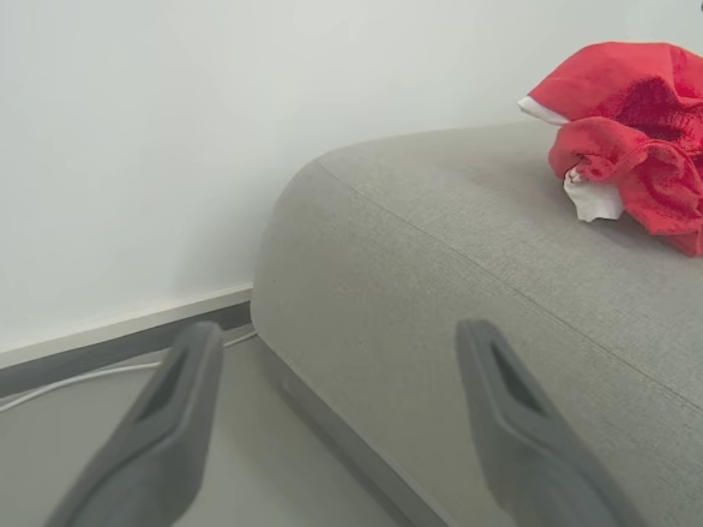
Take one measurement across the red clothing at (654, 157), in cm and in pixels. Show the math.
Physical size ≈ 17.3 cm
Opposite edges: (636, 43), (668, 243)
Size in pixels = √((668 - 636)² + (243 - 43)²) = 203 px
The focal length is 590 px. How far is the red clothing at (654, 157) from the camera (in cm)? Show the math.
Depth = focal length · physical size / size in pixels = 590 · 17.3 / 203 = 50.3 cm
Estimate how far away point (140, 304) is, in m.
0.81
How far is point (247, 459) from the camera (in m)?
0.71
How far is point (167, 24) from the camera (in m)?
0.61
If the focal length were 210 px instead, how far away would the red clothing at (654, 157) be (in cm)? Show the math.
Depth = focal length · physical size / size in pixels = 210 · 17.3 / 203 = 17.9 cm
